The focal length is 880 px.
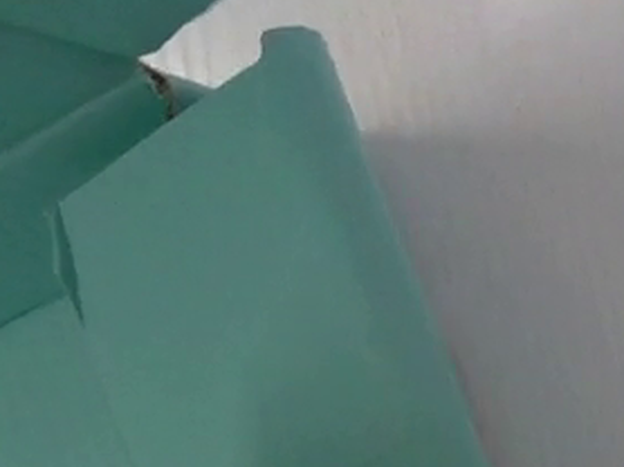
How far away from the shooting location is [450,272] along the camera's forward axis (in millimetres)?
127

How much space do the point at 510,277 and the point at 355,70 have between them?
0.04 meters

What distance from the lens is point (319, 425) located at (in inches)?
3.52

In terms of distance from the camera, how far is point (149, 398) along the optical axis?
10.6 centimetres

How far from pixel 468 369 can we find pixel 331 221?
47 millimetres

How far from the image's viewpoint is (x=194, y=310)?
0.10 m

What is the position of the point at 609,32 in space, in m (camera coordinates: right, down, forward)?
(0.041, -0.028, 0.118)

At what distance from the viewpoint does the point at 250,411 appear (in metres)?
0.10

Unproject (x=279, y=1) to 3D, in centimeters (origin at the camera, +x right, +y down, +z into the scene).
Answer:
(-0.5, -3.6, 14.1)

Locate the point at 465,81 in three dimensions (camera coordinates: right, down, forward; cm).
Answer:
(2.2, -2.2, 12.7)

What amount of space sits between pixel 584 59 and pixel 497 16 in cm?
1.4

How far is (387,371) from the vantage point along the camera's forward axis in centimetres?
8.4

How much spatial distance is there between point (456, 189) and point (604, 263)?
24 mm

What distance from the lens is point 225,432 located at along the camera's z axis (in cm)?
9.8

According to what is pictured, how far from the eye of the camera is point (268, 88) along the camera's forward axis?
0.303ft

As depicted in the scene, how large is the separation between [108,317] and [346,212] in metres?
0.04

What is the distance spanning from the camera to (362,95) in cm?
13.4
